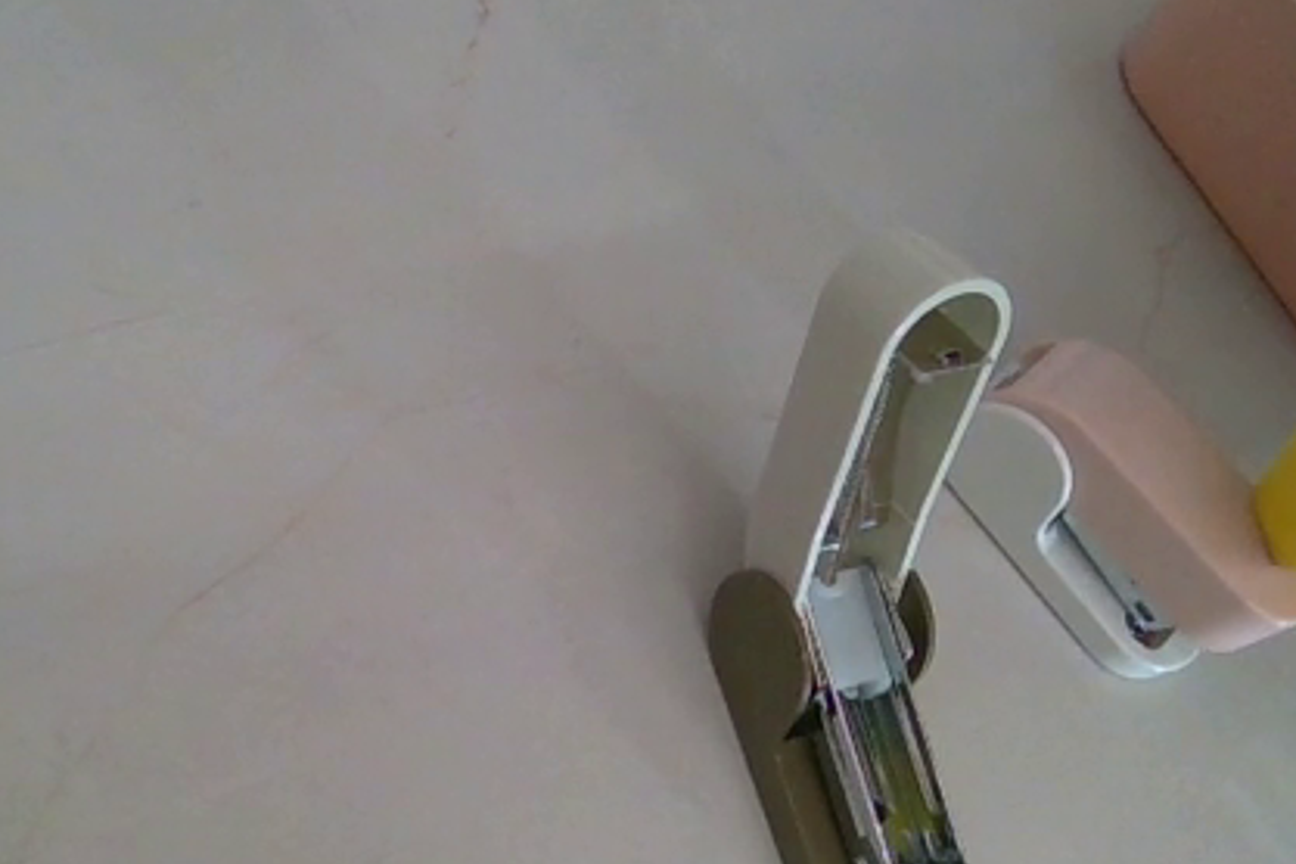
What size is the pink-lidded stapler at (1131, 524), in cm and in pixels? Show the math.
Actual size ≈ 6.2 cm
Opposite edges: (1009, 380), (1236, 648)
Apparent size = sqrt((1236 - 1009)^2 + (648 - 380)^2) = 351 px
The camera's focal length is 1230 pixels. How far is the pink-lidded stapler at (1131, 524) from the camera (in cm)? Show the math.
Depth = focal length * actual size / apparent size = 1230 * 6.2 / 351 = 21.7 cm
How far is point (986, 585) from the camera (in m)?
0.23
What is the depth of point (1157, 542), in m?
0.21
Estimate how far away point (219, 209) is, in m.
0.21
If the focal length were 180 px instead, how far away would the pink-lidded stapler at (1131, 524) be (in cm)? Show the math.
Depth = focal length * actual size / apparent size = 180 * 6.2 / 351 = 3.2 cm
